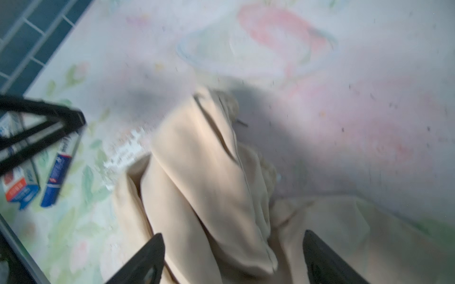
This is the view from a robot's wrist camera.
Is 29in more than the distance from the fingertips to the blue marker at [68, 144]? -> Yes.
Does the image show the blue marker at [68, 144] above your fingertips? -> Yes.
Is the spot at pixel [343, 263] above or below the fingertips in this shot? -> Below.
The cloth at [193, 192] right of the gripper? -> No.
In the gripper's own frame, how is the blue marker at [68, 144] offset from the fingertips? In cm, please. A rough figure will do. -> Left: 29cm / down: 4cm / forward: 20cm.
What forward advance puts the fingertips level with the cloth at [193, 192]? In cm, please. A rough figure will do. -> 5cm.
